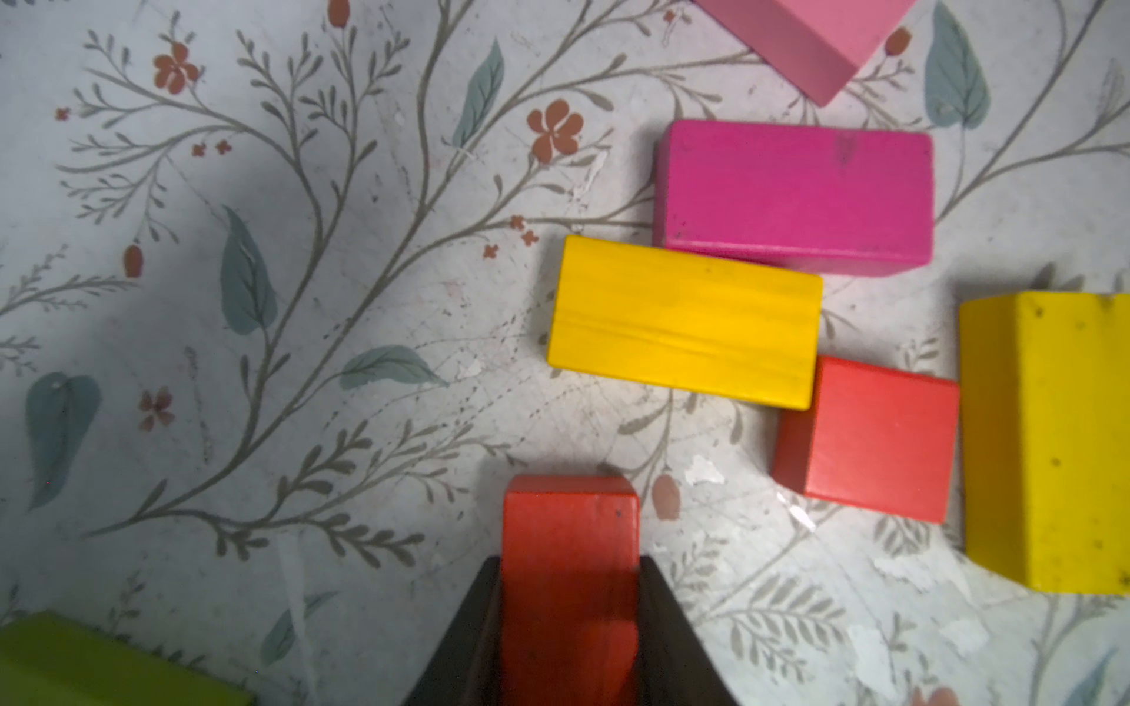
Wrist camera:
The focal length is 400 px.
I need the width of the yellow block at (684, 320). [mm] 28mm.
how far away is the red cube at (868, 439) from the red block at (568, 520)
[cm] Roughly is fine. 7cm.
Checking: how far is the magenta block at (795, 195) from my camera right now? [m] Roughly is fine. 0.09m.
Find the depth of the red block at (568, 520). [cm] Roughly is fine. 8cm.
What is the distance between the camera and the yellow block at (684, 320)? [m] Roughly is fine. 0.09m.
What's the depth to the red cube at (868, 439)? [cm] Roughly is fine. 8cm.
